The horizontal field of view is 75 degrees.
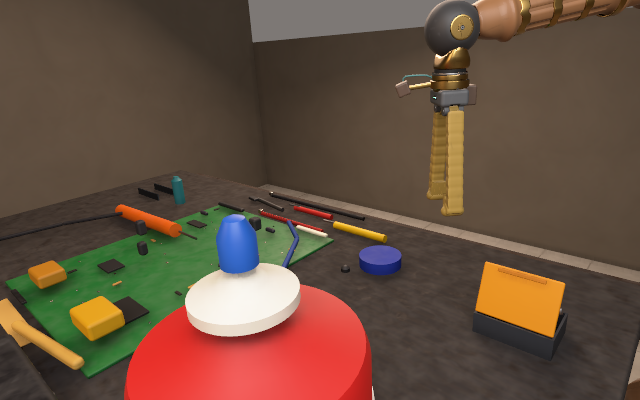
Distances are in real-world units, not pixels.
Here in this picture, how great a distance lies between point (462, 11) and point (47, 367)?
120.0 cm

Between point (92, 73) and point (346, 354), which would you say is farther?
point (92, 73)

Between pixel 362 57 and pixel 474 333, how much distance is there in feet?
9.954

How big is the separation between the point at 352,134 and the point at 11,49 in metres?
2.724

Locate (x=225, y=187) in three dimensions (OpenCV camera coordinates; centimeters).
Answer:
(-53.0, -7.0, 234.0)

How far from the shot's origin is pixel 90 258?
1.552m

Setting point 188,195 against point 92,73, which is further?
point 92,73

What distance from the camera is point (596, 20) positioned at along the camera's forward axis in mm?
2489

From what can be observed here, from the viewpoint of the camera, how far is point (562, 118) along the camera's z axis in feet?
9.042

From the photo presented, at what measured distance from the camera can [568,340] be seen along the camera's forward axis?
1.001 metres

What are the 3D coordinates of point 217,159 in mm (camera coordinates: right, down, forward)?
(-1088, -430, 4425)

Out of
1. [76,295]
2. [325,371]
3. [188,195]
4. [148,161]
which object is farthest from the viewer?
[148,161]

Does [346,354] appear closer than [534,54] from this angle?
Yes

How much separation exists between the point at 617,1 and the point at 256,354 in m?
0.813

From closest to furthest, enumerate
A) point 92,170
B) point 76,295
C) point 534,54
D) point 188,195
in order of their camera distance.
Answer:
point 76,295, point 188,195, point 534,54, point 92,170

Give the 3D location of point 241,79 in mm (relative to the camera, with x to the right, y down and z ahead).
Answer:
(-842, -1292, 4470)

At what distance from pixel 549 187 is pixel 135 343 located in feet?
9.304

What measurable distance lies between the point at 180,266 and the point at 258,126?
348.7 centimetres

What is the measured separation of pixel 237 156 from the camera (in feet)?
15.143

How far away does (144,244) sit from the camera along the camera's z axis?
1.478 meters

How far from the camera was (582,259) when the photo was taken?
290.1 cm

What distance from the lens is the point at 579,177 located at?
2790 millimetres

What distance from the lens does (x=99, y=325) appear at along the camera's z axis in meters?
1.041
